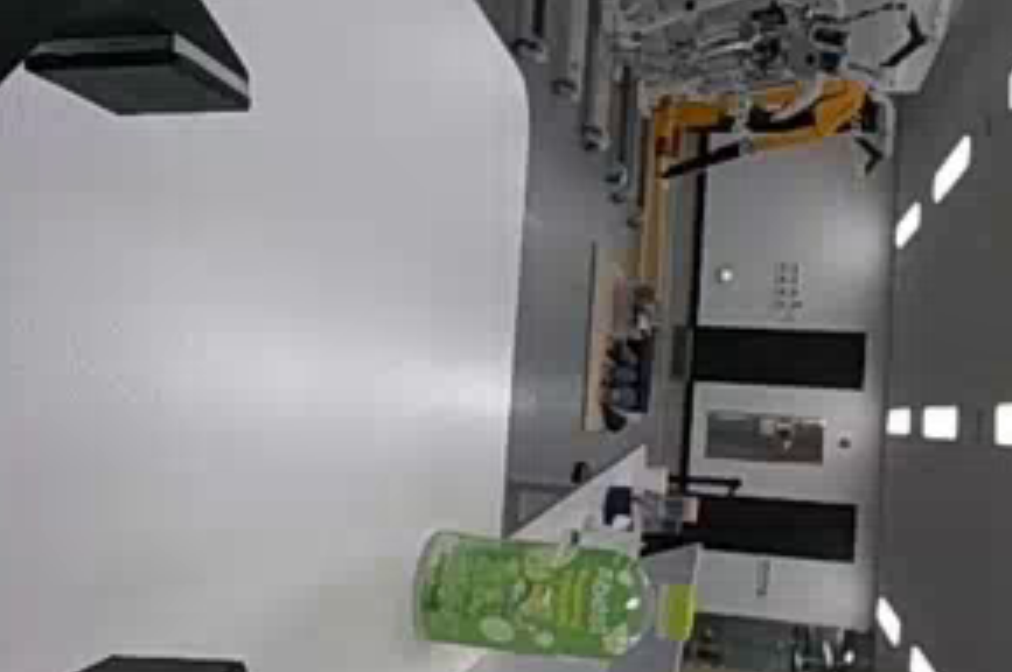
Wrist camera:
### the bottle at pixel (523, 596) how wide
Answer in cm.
Probably around 5.8 centimetres.

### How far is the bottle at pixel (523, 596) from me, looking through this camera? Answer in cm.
Its depth is about 40.9 centimetres.

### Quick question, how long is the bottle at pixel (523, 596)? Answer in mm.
151 millimetres or so.

